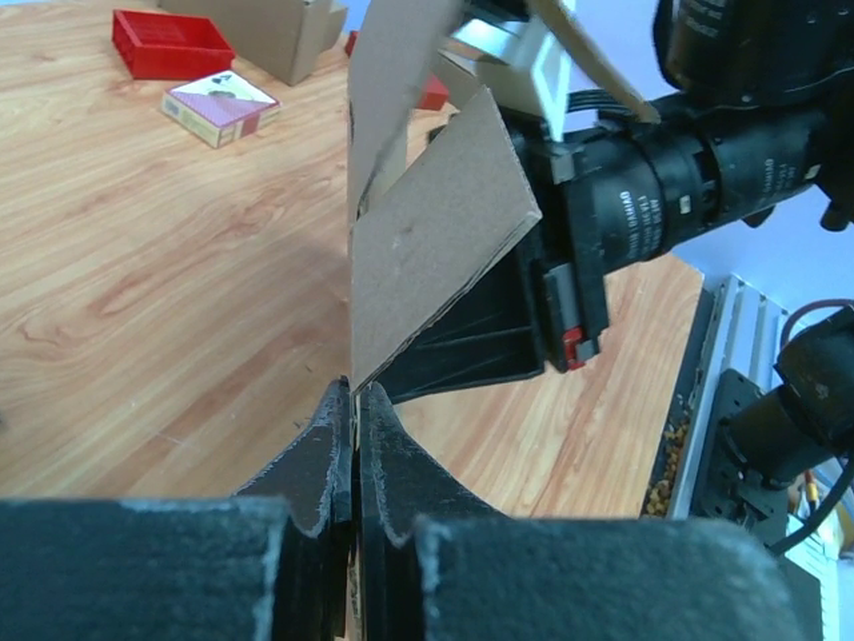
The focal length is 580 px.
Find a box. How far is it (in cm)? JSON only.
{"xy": [220, 107], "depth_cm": 51.6}
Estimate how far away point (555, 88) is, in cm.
19.2
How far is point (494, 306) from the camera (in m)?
0.234
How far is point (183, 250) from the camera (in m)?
0.417
